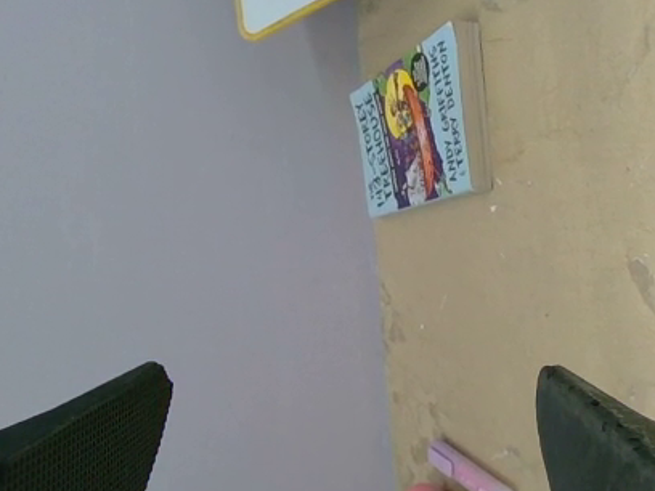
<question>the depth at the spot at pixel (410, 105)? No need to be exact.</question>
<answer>55 centimeters</answer>
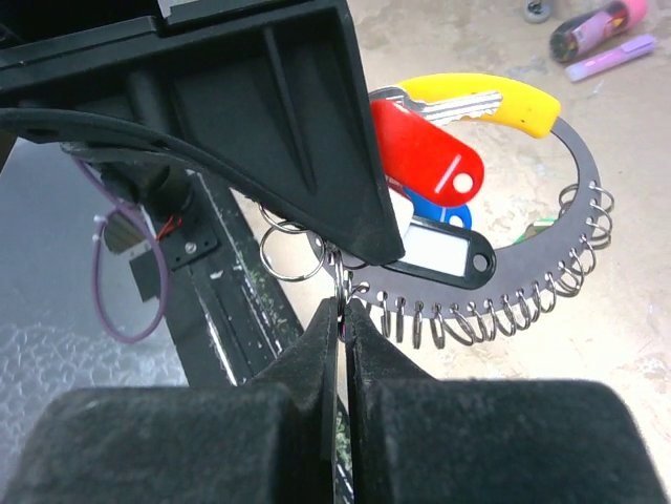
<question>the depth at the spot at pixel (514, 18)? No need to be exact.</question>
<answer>61 centimeters</answer>
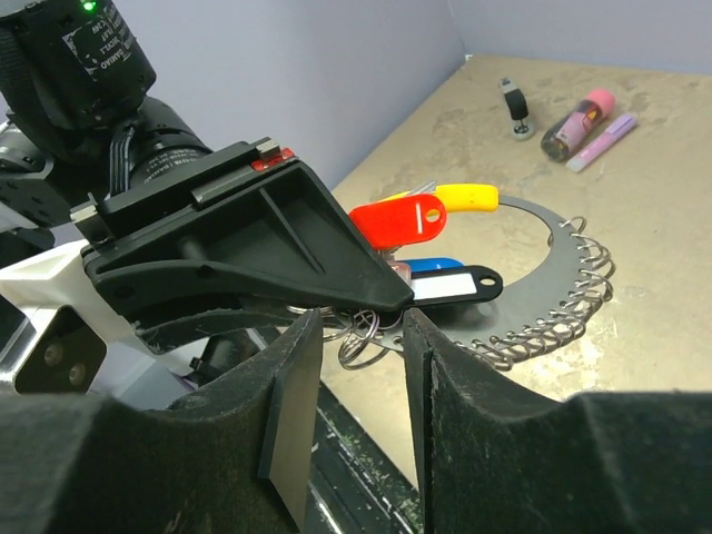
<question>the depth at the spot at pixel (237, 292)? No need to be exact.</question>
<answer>18 centimeters</answer>
